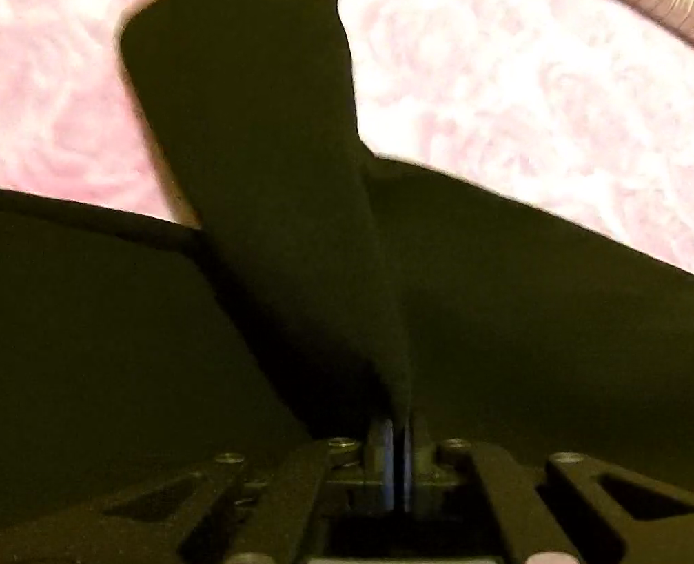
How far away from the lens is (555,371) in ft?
0.68

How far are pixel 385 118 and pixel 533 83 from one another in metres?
0.14

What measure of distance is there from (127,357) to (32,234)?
0.240 ft

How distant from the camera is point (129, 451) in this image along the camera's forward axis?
0.534 ft

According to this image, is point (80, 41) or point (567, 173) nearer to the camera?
point (80, 41)

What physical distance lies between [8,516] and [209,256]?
0.424ft

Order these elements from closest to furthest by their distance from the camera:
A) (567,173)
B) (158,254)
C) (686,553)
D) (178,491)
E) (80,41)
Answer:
(686,553), (178,491), (158,254), (80,41), (567,173)

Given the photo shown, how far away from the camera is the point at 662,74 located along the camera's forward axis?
0.45m

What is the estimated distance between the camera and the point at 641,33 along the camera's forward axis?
48.2 cm

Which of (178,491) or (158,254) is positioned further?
(158,254)

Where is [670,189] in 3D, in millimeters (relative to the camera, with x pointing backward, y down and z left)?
(-351, -79, -258)

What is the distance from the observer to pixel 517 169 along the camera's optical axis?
11.81 inches

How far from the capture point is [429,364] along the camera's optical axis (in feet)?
0.67

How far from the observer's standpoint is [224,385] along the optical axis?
18.1 centimetres

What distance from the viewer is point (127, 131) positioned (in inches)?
9.14

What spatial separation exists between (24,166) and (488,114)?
27.5cm

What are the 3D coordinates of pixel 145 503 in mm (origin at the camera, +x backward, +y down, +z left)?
(-79, 38, 36)

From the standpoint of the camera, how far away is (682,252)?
1.045ft

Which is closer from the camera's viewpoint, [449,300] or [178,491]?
[178,491]

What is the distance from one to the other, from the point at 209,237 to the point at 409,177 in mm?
104

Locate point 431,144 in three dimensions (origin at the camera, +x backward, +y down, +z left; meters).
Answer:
(-0.286, -0.079, -0.047)

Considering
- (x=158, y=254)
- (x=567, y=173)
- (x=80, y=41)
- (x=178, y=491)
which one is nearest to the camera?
(x=178, y=491)

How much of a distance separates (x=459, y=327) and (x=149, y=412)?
12.8 centimetres
